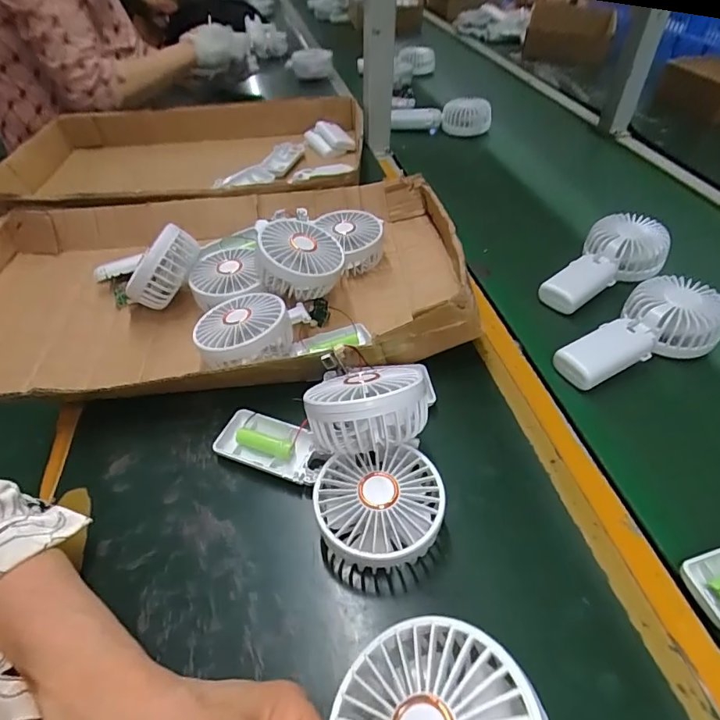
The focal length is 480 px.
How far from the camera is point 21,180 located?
2.397ft

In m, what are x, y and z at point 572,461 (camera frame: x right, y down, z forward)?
(0.166, 0.079, 0.373)

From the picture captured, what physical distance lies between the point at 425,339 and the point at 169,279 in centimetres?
26.0

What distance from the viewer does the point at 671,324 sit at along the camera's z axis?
0.45 metres

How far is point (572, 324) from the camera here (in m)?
0.52

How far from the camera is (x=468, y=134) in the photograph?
0.89m

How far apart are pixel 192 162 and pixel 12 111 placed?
0.37m

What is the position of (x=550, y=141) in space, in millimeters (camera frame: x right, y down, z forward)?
(438, -503, 1095)

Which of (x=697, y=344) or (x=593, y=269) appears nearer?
(x=697, y=344)

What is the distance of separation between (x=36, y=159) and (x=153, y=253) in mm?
405

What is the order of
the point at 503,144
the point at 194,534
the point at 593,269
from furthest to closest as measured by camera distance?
the point at 503,144
the point at 593,269
the point at 194,534

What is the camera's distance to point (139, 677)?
0.21 meters

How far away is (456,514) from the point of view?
350 millimetres

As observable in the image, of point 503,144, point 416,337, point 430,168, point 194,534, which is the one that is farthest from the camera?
point 503,144

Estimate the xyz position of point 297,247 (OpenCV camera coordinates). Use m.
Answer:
(-0.061, -0.109, 0.464)

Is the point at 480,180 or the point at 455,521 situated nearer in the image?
the point at 455,521

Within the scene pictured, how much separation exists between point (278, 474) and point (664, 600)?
0.27 metres

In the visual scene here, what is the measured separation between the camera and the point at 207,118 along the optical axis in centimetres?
78.3

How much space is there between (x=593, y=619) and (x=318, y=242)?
38.3cm

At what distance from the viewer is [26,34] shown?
79.2 cm

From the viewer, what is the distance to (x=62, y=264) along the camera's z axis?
0.60 m

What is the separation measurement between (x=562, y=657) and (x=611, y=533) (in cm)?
9.2

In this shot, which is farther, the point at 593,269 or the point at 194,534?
the point at 593,269
